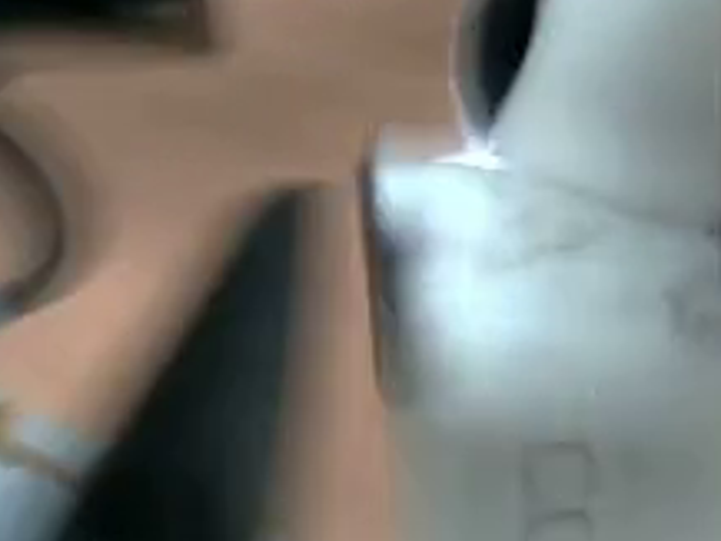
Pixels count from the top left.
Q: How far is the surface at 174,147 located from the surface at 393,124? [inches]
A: Around 5.1 inches
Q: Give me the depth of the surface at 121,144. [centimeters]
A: Around 63.3 centimeters
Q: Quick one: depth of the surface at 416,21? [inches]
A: Around 24.0 inches
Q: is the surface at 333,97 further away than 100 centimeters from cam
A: No
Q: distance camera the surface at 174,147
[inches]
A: Around 24.2 inches
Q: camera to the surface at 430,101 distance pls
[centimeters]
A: Around 56.3 centimeters
